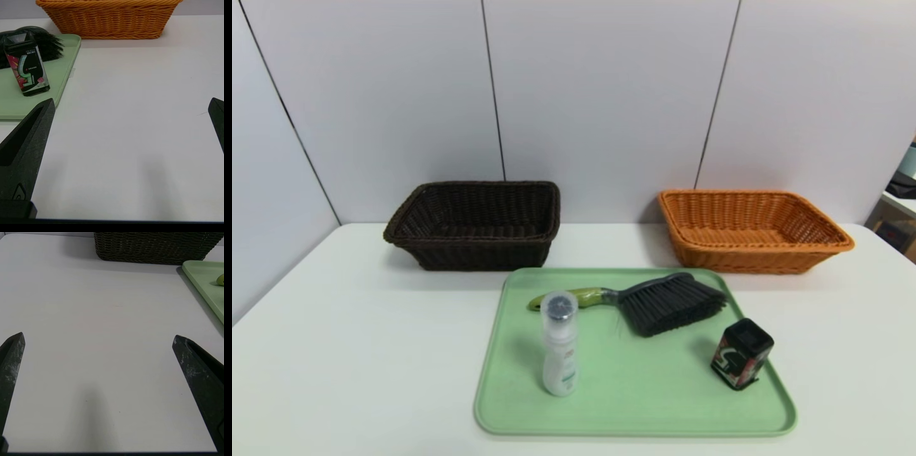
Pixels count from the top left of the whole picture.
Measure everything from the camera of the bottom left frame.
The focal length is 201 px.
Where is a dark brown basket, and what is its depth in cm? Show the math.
Location: (157, 246)
Edges: (95, 248), (212, 248)
Size in pixels = 212 - 95 = 117 px
True size ~ 24.1 cm
Depth = focal length * true size / size in pixels = 201 * 24.1 / 117 = 41.4 cm
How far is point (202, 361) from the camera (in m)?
0.096
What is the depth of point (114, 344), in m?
0.252
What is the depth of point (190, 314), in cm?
30.8
